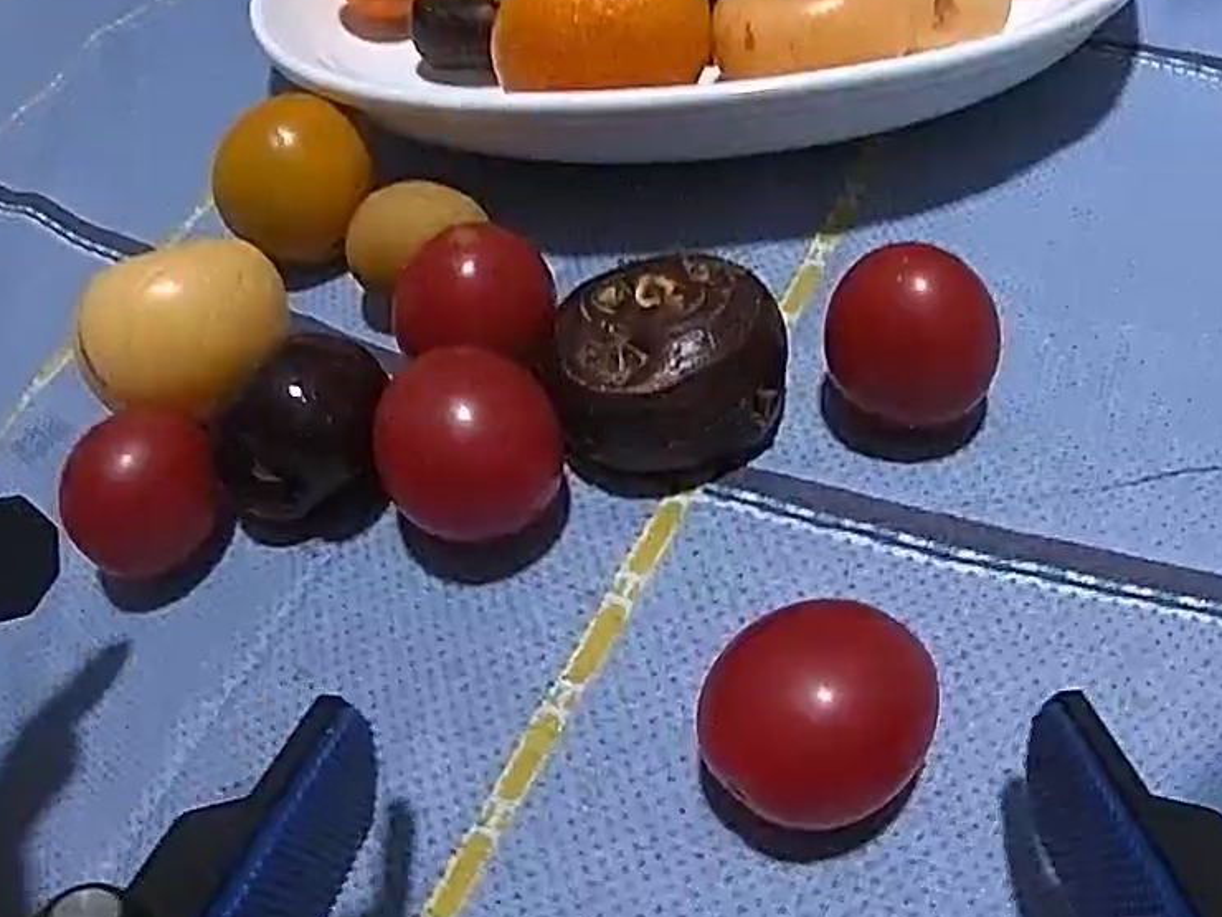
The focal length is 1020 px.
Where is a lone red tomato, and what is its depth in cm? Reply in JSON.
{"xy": [819, 712], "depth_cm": 11.5}
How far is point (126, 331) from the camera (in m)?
0.159
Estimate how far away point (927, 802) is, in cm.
13.0
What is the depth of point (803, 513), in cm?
16.2
